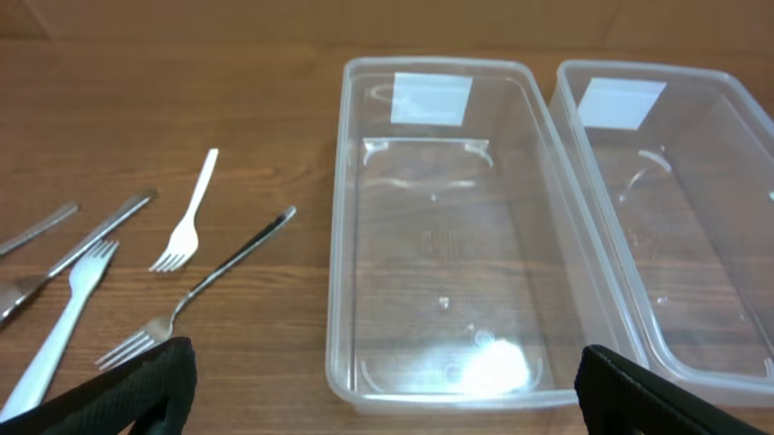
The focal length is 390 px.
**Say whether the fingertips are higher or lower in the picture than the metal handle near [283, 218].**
lower

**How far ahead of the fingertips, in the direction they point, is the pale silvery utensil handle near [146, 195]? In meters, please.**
roughly 0.293 m

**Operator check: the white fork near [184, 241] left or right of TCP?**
left

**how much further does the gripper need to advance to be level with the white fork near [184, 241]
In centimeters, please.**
roughly 24.7 cm

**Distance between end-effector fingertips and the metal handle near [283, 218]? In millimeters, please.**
roughly 311 mm

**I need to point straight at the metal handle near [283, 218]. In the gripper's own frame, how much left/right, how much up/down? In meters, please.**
left 0.103 m; down 0.098 m

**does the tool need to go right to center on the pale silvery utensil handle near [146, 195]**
no

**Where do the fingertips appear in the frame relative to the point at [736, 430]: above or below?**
above

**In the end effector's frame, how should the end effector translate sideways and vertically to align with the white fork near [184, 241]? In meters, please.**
left 0.190 m; down 0.108 m

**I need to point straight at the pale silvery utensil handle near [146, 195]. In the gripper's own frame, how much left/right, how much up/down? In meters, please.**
left 0.244 m; down 0.080 m

